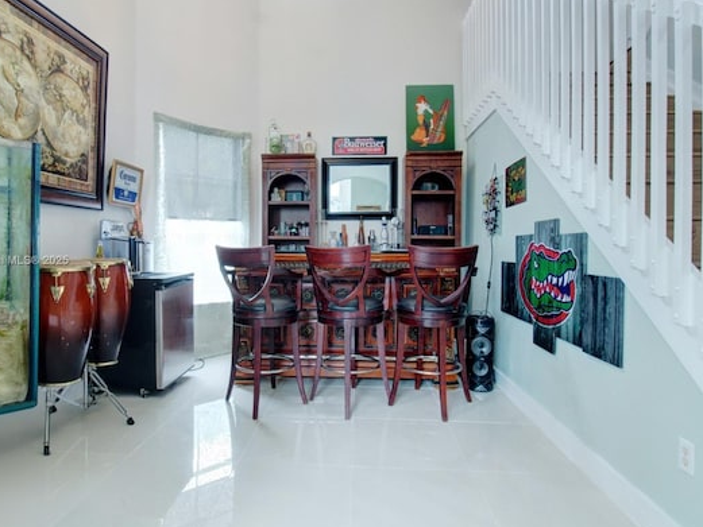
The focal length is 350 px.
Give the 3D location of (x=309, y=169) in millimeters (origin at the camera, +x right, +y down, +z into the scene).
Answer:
(-443, -971, 3605)

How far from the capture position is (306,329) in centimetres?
278

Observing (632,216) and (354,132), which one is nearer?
(632,216)

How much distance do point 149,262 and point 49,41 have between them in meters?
1.61

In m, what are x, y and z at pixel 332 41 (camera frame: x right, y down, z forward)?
(-0.22, -2.43, 3.84)

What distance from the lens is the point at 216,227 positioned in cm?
358

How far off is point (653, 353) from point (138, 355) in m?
2.87

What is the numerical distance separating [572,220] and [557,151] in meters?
0.38

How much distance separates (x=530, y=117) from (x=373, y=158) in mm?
1822

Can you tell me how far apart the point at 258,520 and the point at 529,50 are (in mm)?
2918

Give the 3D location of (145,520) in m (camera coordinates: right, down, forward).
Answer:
(-0.82, 1.01, 1.34)

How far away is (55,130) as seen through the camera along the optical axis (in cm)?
223

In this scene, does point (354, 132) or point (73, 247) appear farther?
point (354, 132)

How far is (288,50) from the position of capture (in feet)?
12.6

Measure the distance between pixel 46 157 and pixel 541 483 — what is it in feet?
11.0

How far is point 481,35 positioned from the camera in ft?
10.6

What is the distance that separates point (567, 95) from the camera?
1922 mm

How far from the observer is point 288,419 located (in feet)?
7.23

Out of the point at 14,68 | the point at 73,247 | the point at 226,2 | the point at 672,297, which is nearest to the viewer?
the point at 672,297

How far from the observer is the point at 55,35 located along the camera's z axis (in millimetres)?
2200

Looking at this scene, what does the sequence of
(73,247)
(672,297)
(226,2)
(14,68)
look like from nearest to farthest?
(672,297), (14,68), (73,247), (226,2)

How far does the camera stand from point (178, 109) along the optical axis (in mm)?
3269

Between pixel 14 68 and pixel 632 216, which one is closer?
pixel 632 216
